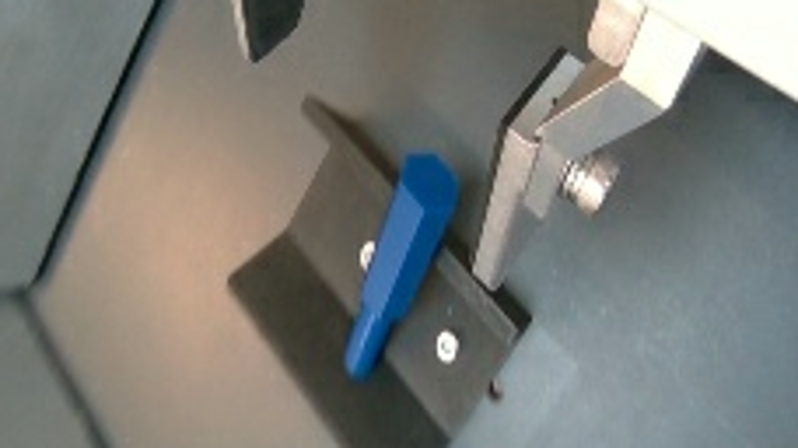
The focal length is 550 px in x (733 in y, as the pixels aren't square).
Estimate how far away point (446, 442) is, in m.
0.26
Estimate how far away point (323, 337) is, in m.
0.27
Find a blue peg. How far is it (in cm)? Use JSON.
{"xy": [425, 201], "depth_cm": 18.7}
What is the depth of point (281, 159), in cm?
31.0
